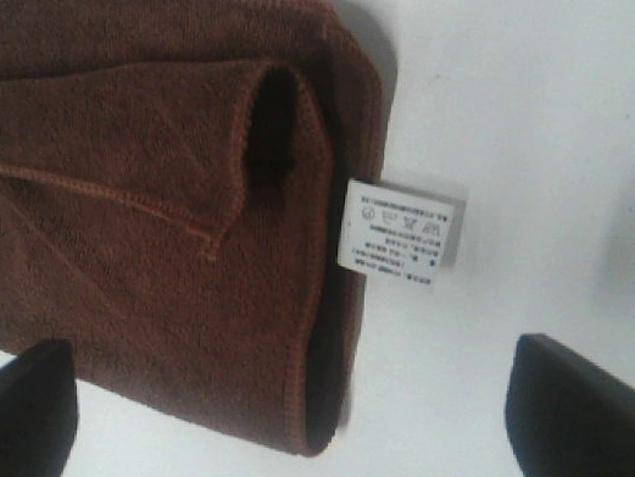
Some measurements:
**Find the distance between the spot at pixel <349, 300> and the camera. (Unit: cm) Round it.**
18 cm

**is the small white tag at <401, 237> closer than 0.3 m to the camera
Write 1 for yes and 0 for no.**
1

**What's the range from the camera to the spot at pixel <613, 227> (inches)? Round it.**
6 in

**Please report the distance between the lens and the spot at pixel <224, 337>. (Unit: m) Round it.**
0.19 m

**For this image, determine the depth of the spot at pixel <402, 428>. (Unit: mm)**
186 mm

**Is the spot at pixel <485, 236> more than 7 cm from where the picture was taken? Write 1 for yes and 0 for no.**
1

